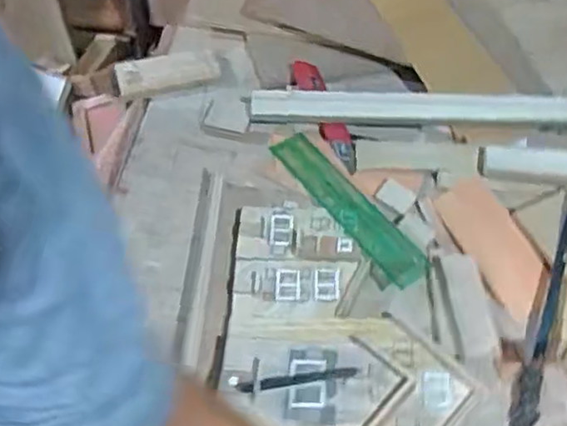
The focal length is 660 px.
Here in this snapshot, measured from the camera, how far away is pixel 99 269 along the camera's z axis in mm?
294

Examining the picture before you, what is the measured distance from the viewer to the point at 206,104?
0.84m

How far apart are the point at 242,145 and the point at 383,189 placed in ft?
0.59

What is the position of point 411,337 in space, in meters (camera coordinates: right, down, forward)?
(0.130, 0.122, 0.657)

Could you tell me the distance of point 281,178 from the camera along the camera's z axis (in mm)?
788

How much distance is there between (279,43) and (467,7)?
272 mm

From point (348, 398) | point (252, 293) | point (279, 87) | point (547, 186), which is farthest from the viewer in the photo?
point (279, 87)

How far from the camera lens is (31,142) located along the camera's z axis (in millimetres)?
245

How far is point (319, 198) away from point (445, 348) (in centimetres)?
22.4

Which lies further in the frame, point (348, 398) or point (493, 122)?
point (493, 122)

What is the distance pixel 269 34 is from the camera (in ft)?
2.97

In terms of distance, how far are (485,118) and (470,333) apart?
0.28 m

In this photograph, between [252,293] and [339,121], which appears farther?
[339,121]

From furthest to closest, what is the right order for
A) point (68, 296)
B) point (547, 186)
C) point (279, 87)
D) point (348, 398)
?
point (279, 87), point (547, 186), point (348, 398), point (68, 296)

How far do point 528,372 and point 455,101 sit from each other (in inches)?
12.94

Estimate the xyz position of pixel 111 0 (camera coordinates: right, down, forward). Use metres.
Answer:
(-0.516, -0.657, 2.065)

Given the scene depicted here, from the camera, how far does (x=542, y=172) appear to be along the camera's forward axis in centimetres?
76.4

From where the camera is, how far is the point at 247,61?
89.5 centimetres

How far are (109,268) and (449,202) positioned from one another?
53.7cm

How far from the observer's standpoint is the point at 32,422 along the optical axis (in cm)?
27.7

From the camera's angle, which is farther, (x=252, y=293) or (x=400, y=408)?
(x=252, y=293)

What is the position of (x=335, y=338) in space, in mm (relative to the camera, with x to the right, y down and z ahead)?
(54, 119, 646)

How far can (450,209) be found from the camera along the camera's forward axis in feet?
2.49
